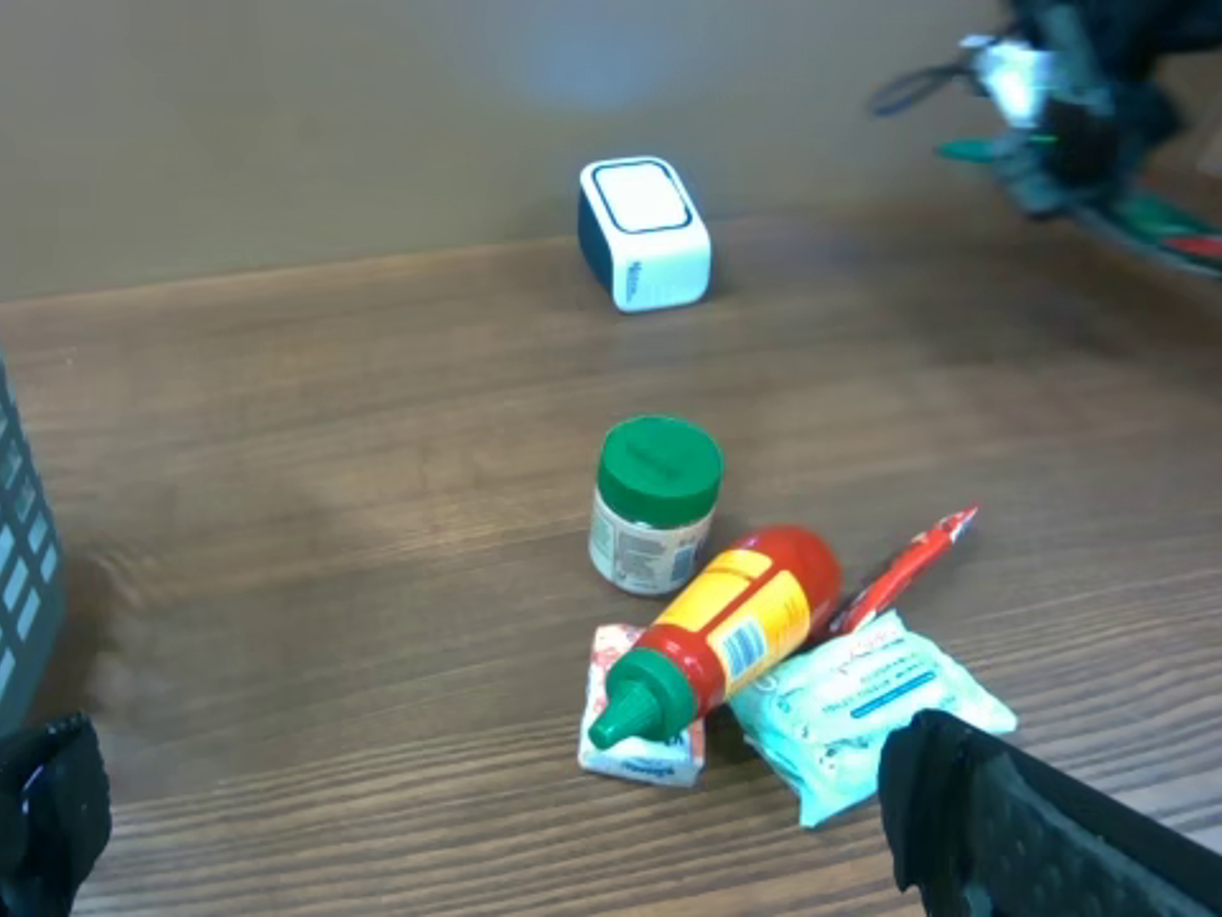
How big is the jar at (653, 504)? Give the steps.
True span ≈ 10.0 cm
Opposite edges: (636, 591), (670, 419)
Apparent span = √((670 - 636)² + (591 - 419)²) = 175 px
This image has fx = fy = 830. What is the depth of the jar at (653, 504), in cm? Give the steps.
Depth = focal length × true span / apparent span = 830 × 10.0 / 175 = 47.4 cm
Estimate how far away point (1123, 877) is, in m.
0.06
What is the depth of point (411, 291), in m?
0.74
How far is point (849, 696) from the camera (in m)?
0.40
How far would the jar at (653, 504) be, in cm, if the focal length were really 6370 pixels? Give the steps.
Depth = focal length × true span / apparent span = 6370 × 10.0 / 175 = 364.0 cm
